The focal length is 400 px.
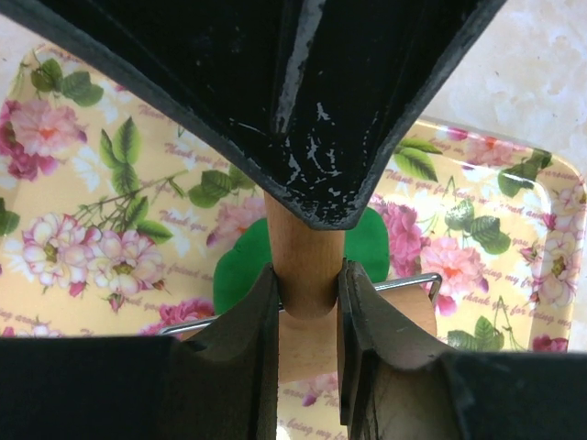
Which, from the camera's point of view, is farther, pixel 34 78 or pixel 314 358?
pixel 34 78

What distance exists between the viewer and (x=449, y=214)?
0.20 meters

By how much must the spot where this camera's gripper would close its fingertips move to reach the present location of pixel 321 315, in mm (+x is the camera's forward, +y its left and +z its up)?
(-12, -1, -14)

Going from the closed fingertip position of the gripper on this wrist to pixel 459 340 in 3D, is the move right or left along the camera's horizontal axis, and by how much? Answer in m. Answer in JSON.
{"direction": "right", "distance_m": 0.075}

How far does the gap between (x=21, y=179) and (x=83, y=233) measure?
0.04 m

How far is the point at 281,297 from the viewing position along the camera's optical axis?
134 mm

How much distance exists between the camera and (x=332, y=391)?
0.636 ft

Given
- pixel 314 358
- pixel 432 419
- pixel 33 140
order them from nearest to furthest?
pixel 432 419, pixel 314 358, pixel 33 140

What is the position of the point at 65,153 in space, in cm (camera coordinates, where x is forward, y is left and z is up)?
(21.4, 11.9, 3.5)

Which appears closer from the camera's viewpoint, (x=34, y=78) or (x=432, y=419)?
(x=432, y=419)

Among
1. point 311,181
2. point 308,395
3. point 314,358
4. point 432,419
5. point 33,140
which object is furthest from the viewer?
point 33,140

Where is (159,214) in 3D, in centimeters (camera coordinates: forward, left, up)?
(20.7, 6.9, 0.3)

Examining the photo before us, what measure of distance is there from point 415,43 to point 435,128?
0.484 ft

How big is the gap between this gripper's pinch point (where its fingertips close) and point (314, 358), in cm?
3.3

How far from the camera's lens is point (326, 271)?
0.399 ft

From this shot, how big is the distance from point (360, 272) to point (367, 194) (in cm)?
5.4

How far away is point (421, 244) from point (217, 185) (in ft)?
0.36

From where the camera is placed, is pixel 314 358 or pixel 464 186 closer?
pixel 314 358

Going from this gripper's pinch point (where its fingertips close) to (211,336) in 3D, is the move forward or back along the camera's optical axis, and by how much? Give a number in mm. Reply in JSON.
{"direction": "back", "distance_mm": 68}

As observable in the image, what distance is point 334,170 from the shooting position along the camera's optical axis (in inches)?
3.21

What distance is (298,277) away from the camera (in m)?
0.12

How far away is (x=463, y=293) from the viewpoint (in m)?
0.20

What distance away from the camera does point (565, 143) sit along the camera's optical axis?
0.689 feet

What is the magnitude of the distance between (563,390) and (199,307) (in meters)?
0.19

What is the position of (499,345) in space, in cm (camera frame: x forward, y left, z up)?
(19.5, -10.5, -6.4)

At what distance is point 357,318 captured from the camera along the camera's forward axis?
96 millimetres

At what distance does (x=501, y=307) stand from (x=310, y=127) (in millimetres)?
174
